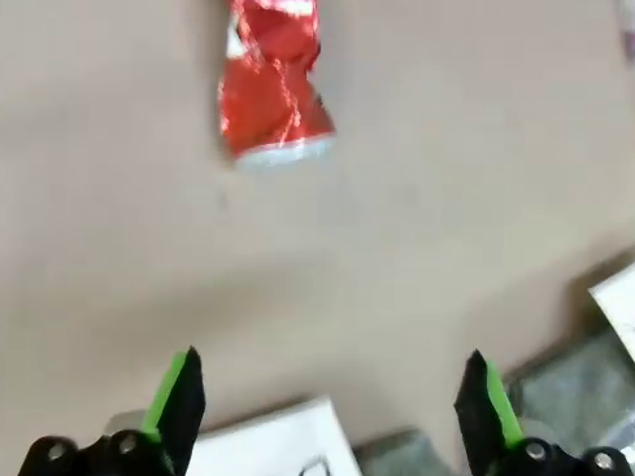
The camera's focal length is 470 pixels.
Which is closer to where the photo was taken from, the point at (279,253) or the red can located at (268,57)?
The red can located at (268,57)
Estimate the true distance between the table located at (38,196) and the red can located at (268,57).
Roughly 13.4 cm
Range to the table located at (38,196)?
Roughly 21.0 cm
Which one is farther, camera-wise: the point at (21,34) or the point at (381,368)?
The point at (381,368)
Give me the range from the camera to the point at (513,318).
Roughly 33.4 cm
Estimate depth: the point at (301,455).
Roughly 24.4 cm
please estimate depth for the point at (296,197)
Roughly 26.0 cm
Tell me the distance between the point at (301,455) and the point at (21,34).
Roughly 27.4 cm
